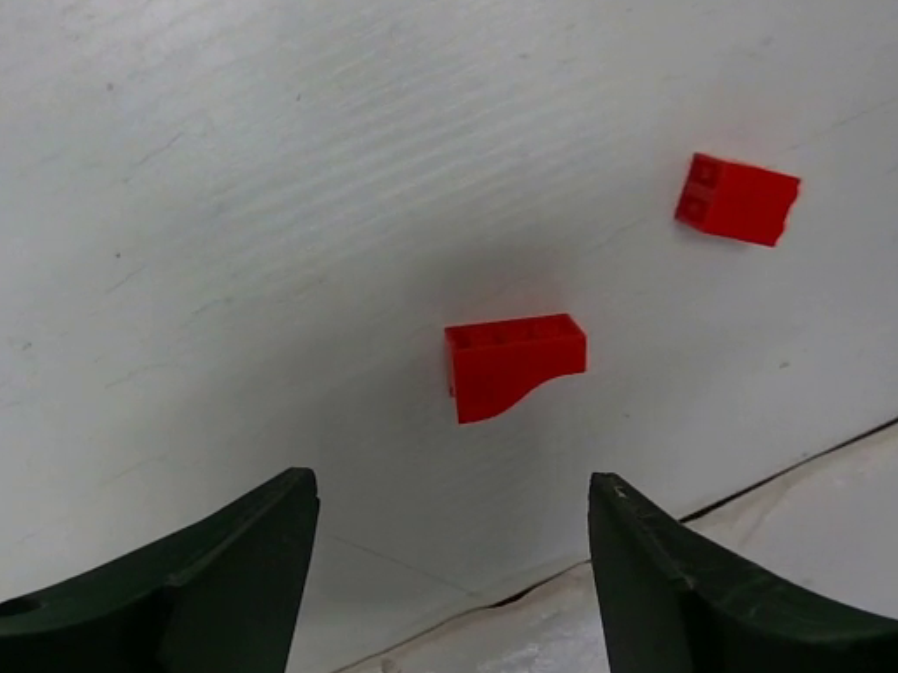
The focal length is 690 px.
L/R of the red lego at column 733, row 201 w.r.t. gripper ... right
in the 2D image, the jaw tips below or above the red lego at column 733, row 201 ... below
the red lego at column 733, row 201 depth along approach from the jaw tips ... 5 centimetres
